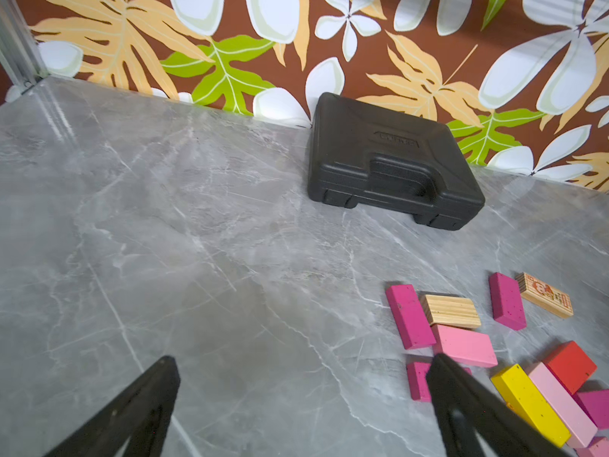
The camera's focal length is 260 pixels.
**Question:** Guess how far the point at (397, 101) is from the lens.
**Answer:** 18 in

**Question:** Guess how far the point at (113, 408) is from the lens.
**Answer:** 3 in

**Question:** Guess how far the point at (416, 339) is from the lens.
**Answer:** 10 in

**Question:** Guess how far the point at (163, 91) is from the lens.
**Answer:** 18 in

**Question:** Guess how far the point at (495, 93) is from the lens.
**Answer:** 18 in

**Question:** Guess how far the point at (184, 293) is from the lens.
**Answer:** 10 in

